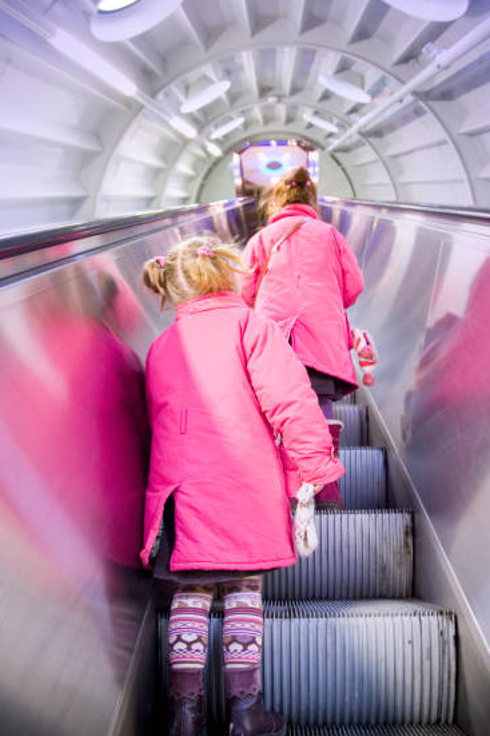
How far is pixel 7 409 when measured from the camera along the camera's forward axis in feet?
3.43

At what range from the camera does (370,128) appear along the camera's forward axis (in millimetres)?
10286

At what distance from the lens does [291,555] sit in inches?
61.6

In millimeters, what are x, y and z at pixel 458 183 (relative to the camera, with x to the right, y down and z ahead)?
(3303, -2850, 8259)

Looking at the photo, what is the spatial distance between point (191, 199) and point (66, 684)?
53.1ft

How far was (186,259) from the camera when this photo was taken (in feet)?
5.94

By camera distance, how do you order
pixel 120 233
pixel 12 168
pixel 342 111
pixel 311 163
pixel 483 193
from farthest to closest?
pixel 311 163, pixel 342 111, pixel 483 193, pixel 12 168, pixel 120 233

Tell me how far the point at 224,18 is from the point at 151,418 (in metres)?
7.20

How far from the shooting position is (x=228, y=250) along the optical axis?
6.09ft

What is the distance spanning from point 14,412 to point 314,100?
12.0 m

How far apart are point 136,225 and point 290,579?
1.78m

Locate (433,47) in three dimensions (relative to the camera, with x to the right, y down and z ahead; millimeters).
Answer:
(2057, -3502, 5825)

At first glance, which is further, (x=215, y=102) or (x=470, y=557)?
(x=215, y=102)

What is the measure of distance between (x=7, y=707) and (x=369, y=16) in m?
7.84

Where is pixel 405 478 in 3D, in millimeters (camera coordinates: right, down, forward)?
(668, 462, 2240)

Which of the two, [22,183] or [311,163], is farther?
[311,163]

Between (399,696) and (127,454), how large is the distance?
1.08 m

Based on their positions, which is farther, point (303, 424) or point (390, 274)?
point (390, 274)

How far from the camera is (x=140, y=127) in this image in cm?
860

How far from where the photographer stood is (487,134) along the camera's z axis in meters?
6.86

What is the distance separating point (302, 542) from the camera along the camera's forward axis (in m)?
1.65

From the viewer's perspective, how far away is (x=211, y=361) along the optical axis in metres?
1.67

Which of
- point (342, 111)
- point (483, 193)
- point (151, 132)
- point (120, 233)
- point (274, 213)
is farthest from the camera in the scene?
point (342, 111)
